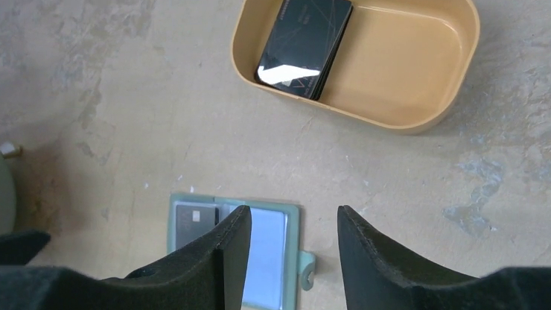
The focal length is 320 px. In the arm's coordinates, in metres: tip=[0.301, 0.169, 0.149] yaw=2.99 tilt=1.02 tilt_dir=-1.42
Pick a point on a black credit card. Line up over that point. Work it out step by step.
Black credit card: at (313, 15)
Where the gripper would land: (366, 204)
Offset right in the image ≈ -0.033 m
Offset up in the image ≈ 0.158 m
Image right, in the arm's axes = (cos(yaw), sin(yaw)) = (cos(2.99), sin(2.99)) = (-0.989, 0.151)
Image up, in the arm's axes = (-sin(yaw), cos(yaw)) = (-0.151, -0.989)
Move = offset right * image right + offset up * image up = -0.033 * (-0.989, 0.151) + 0.158 * (-0.151, -0.989) = (0.009, -0.161) m
Target = tip + move = (0.301, 0.169) + (0.009, -0.161) = (0.310, 0.008) m
Distance to move = sqrt(0.009^2 + (-0.161)^2) = 0.161 m
Lined up before moving (within 0.02 m)? 0.161 >= 0.02, so no
